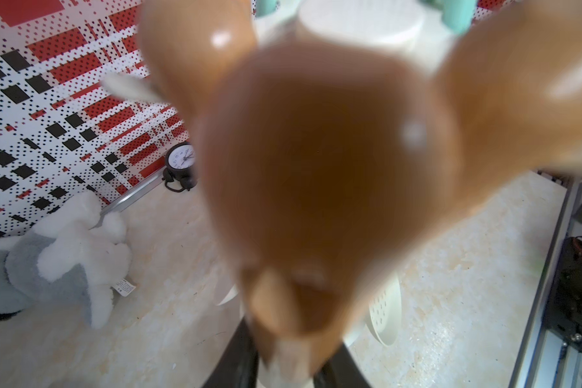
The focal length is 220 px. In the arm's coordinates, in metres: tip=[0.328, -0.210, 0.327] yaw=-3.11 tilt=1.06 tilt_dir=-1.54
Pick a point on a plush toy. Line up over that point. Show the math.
Plush toy: at (61, 264)
Spot straight below the gripper: (287, 340)
Gap right in the image ≈ -0.324 m
Gap up in the image ≈ 0.085 m
Image right, in the arm's axes = (cos(yaw), sin(yaw)) = (cos(-3.11), sin(-3.11)) = (-1.000, -0.032)
Image up, in the arm's axes = (-sin(yaw), cos(yaw)) = (0.032, -1.000)
Move = gap right × image right + gap up × image up = -0.324 × (-1.000, -0.032) + 0.085 × (0.032, -1.000) = (0.327, -0.075) m
New position = tip + move = (0.328, -0.210) + (0.327, -0.075) = (0.655, -0.285) m
Length of the move = √(0.327² + (-0.075)²) = 0.335 m
Lined up before the move (within 0.02 m)? 0.335 ≥ 0.02, so no
